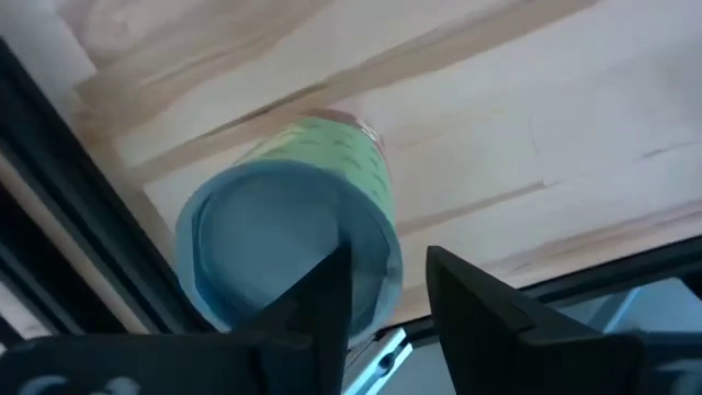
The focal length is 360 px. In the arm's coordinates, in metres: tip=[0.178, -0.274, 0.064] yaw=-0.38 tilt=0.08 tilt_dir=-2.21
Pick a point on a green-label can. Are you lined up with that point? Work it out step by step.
Green-label can: pixel (292, 252)
Spot straight below the gripper: (387, 263)
Offset right in the picture ~ -0.028 m
Offset up in the picture ~ 0.006 m
Picture right, in the arm's axes = (cos(yaw), sin(yaw)) = (cos(-0.38), sin(-0.38)) = (0.929, -0.371)
Picture up, in the arm's axes = (-sin(yaw), cos(yaw)) = (0.371, 0.929)
Move = offset right * picture right + offset up * picture up = -0.028 * (0.929, -0.371) + 0.006 * (0.371, 0.929) = (-0.024, 0.016) m
Goal = tip + move = (0.178, -0.274) + (-0.024, 0.016) = (0.154, -0.258) m
Length of the move = sqrt((-0.024)**2 + 0.016**2) = 0.029 m
Lined up (within 0.02 m)? 0.029 >= 0.02, so no
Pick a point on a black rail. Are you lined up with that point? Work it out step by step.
Black rail: pixel (66, 219)
Spot straight below the gripper: (387, 263)
Offset right in the picture ~ -0.156 m
Offset up in the picture ~ -0.018 m, ignoring height (the point only appears above the landing spot because of the viewpoint)
Picture right, in the arm's axes = (cos(yaw), sin(yaw)) = (cos(-0.38), sin(-0.38)) = (0.929, -0.371)
Picture up, in the arm's axes = (-sin(yaw), cos(yaw)) = (0.371, 0.929)
Move = offset right * picture right + offset up * picture up = -0.156 * (0.929, -0.371) + (-0.018) * (0.371, 0.929) = (-0.152, 0.041) m
Goal = tip + move = (0.178, -0.274) + (-0.152, 0.041) = (0.026, -0.233) m
Length of the move = sqrt((-0.152)**2 + 0.041**2) = 0.157 m
Lined up (within 0.02 m)? 0.157 >= 0.02, so no
